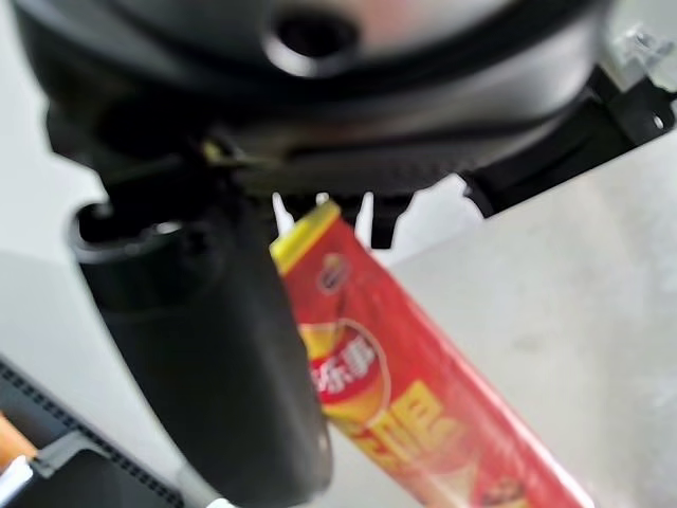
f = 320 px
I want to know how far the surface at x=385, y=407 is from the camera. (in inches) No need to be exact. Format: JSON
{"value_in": 5}
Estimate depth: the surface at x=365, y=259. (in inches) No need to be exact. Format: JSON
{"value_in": 5}
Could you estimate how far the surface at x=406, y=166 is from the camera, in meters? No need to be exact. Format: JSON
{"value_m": 0.06}
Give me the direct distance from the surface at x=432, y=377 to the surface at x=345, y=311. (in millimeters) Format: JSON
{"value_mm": 41}
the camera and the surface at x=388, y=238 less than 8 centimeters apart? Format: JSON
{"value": false}
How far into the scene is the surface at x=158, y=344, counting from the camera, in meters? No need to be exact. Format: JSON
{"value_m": 0.06}
